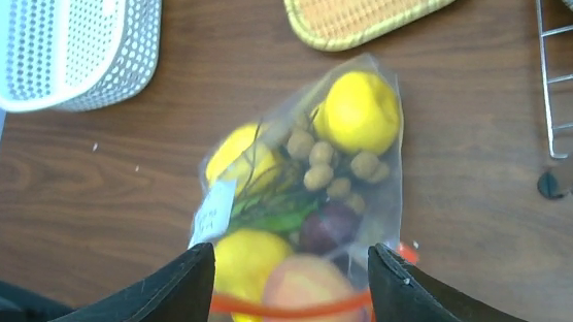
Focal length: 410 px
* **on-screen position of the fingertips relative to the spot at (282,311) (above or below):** above
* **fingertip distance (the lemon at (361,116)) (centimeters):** 21.2
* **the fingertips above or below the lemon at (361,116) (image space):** below
